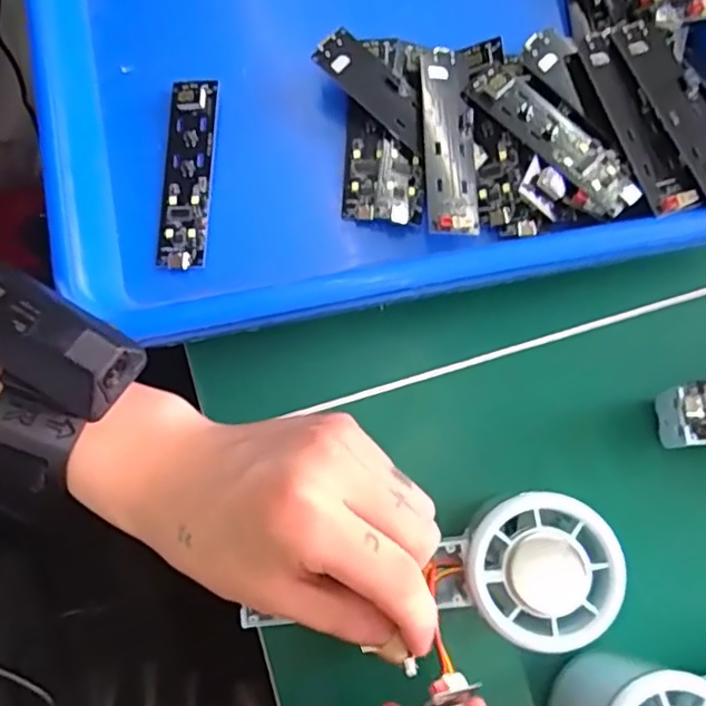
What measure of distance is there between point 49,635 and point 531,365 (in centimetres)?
29.7

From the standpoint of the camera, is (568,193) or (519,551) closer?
(519,551)

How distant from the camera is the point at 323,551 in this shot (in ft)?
0.70

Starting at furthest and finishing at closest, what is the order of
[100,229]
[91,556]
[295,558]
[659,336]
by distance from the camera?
[91,556]
[659,336]
[100,229]
[295,558]

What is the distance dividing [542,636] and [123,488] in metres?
0.17

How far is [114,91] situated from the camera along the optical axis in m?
0.32

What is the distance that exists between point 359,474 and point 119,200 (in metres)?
0.17

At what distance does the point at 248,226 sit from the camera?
1.006 ft

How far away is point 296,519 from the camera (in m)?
0.21

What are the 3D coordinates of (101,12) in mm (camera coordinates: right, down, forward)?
(-125, -169, 323)

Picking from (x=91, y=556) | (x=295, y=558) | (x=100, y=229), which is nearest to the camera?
(x=295, y=558)

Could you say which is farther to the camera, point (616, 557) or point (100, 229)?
point (100, 229)

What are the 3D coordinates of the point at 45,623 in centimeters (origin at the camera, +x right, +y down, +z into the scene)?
(-16.9, 14.8, 35.5)

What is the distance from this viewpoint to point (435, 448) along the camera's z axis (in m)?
0.32

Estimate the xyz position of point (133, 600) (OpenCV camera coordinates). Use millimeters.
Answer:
(-125, 141, 369)

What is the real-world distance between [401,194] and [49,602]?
0.29m

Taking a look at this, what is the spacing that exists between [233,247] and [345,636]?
0.575 ft

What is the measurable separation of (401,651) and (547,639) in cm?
5.5

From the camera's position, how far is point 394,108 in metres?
0.30

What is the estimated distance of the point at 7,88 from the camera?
0.51m

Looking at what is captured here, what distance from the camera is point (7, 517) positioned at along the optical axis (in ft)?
1.13

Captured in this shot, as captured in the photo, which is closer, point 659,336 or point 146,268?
point 146,268

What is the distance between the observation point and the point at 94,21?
12.58 inches
